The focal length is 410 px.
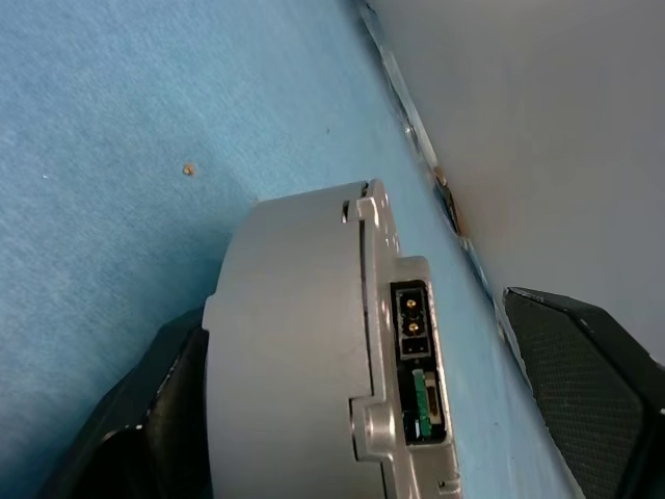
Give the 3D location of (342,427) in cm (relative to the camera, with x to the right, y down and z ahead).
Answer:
(0.1, 2.8, 6.5)

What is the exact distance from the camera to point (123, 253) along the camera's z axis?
0.104 metres

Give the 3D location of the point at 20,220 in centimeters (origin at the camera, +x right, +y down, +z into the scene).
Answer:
(-6.6, -0.7, 8.5)

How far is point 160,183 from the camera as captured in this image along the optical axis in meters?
0.122

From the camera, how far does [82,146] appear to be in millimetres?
102

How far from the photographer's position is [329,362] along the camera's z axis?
0.068m

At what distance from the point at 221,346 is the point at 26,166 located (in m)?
0.063

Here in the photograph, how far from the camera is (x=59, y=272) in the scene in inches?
3.51

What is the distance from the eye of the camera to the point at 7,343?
0.254 feet

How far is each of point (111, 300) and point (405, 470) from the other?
7.6 centimetres

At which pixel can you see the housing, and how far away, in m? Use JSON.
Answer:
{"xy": [291, 343], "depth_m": 0.070}

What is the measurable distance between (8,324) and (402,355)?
77 mm

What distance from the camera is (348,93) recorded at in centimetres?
32.1

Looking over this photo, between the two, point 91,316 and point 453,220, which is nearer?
point 91,316

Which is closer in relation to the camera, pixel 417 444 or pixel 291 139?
pixel 417 444

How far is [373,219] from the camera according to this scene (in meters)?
0.082

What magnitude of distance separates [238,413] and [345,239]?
36 millimetres

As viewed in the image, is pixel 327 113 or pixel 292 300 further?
pixel 327 113
